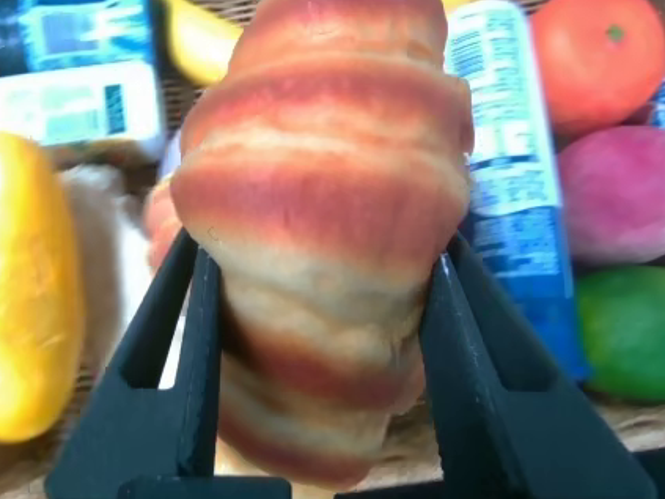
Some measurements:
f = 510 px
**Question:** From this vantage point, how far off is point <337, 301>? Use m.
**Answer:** 0.098 metres

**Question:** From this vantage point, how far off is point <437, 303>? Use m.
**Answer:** 0.104 metres

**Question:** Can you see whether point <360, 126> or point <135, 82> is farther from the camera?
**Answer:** Point <135, 82>

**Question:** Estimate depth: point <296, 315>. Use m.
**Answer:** 0.100 metres

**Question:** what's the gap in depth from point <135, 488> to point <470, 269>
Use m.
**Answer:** 0.043 metres

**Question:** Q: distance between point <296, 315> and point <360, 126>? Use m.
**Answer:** 0.038 metres

